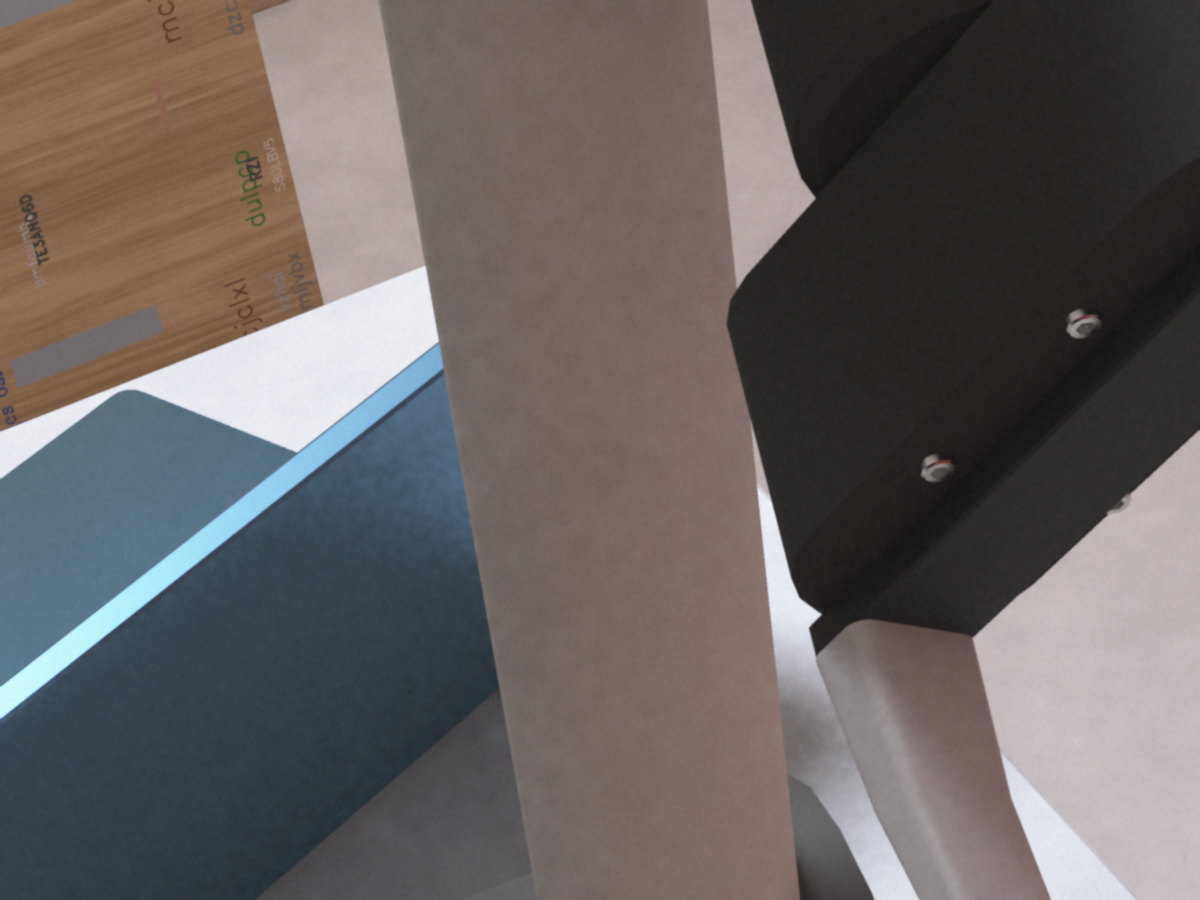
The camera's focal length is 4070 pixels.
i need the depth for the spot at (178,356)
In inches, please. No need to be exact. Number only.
69
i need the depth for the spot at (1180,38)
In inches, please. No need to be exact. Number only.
20
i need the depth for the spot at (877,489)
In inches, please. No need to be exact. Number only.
22
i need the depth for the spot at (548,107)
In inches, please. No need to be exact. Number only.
26
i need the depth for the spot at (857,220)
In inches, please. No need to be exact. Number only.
22
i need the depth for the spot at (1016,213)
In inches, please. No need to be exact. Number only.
21
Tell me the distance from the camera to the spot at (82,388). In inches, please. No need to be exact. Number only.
69
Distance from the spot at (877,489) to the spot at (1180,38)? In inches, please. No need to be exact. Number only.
3
